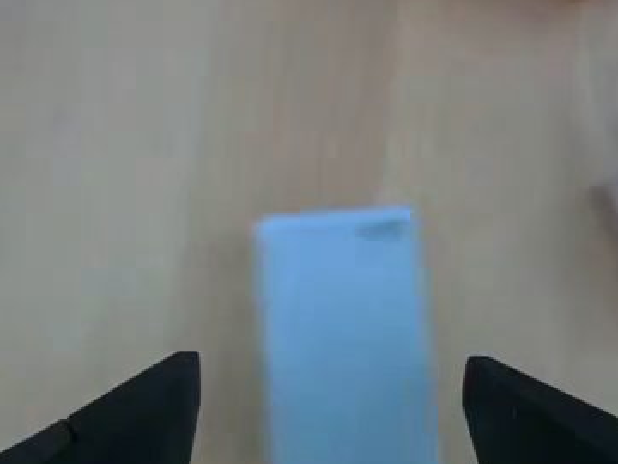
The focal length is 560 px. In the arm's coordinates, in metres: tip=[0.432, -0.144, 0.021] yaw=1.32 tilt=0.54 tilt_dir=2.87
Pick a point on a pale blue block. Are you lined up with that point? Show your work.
Pale blue block: at (349, 353)
Where the gripper would land: (325, 378)
Offset right in the image: about 0.005 m
Offset up in the image: about 0.005 m
Image right, in the arm's axes = (cos(yaw), sin(yaw)) = (cos(1.32), sin(1.32)) = (0.248, 0.969)
Image up, in the arm's axes = (-sin(yaw), cos(yaw)) = (-0.969, 0.248)
Move = offset right * image right + offset up * image up = 0.005 * (0.248, 0.969) + 0.005 * (-0.969, 0.248) = (-0.004, 0.006) m
New position = tip + move = (0.432, -0.144) + (-0.004, 0.006) = (0.428, -0.138) m
Length of the move = sqrt((-0.004)^2 + 0.006^2) = 0.007 m
Lined up (within 0.02 m)? 0.007 < 0.02, so yes
